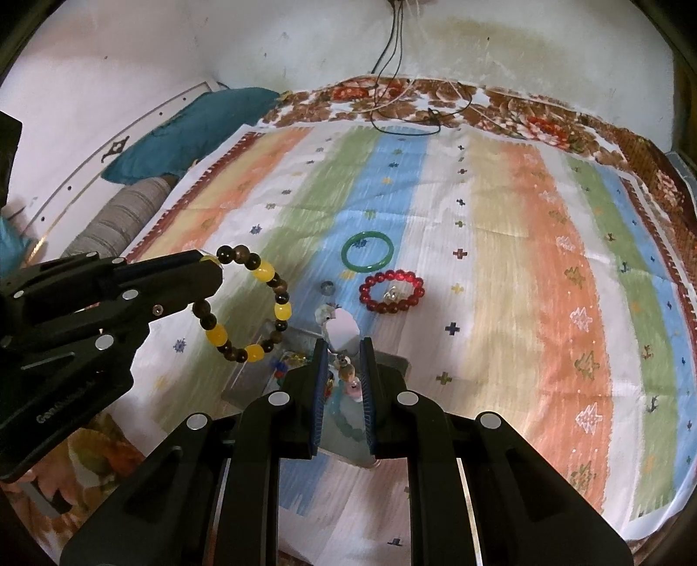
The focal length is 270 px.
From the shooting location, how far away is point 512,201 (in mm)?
394

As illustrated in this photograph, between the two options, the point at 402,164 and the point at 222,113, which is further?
the point at 222,113

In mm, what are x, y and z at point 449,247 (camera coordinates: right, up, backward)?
(140, 51, -349)

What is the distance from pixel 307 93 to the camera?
0.85 m

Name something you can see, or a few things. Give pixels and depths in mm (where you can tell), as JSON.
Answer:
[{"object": "striped cloth", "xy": [523, 261], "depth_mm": 315}, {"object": "clear box", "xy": [347, 447]}, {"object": "yellow-and-brown bracelet", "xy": [244, 305]}]

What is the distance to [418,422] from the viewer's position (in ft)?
0.22

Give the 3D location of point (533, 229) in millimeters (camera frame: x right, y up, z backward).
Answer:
(297, 89, -347)

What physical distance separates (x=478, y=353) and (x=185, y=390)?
1.130 feet

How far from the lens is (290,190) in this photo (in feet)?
1.65

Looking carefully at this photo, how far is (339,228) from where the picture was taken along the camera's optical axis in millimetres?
412

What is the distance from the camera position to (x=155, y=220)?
1.814 feet

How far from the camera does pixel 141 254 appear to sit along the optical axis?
466 mm

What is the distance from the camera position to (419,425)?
6.6 cm

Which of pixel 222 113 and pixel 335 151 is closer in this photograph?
pixel 335 151

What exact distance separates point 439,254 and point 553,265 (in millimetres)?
180

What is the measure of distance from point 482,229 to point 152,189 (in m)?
0.78

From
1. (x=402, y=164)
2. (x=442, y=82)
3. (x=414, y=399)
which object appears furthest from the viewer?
(x=442, y=82)

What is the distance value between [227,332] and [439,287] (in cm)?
27.1
